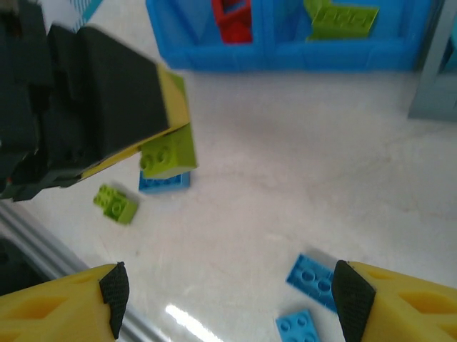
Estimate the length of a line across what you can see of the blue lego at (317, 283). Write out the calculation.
Physical size ≈ 2.9 cm
Opposite edges: (310, 296), (327, 269)
Size in pixels = √((327 − 310)² + (296 − 269)²) = 32 px
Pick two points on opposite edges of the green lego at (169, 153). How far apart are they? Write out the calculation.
Physical size ≈ 3.7 cm
Opposite edges: (140, 163), (194, 145)
Size in pixels = √((194 − 140)² + (163 − 145)²) = 57 px
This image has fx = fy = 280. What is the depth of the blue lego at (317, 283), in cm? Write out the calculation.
Distance from the camera = focal length × physical size / size in pixels = 280 × 2.9 / 32 = 25.4 cm
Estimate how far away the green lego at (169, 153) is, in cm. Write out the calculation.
Distance from the camera = focal length × physical size / size in pixels = 280 × 3.7 / 57 = 18.2 cm
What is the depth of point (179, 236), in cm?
34.4
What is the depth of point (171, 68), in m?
0.41
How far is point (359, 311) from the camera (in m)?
0.08
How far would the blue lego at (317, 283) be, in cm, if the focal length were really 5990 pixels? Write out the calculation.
Distance from the camera = focal length × physical size / size in pixels = 5990 × 2.9 / 32 = 542.8 cm
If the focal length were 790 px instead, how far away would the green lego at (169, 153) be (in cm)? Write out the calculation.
Distance from the camera = focal length × physical size / size in pixels = 790 × 3.7 / 57 = 51.3 cm
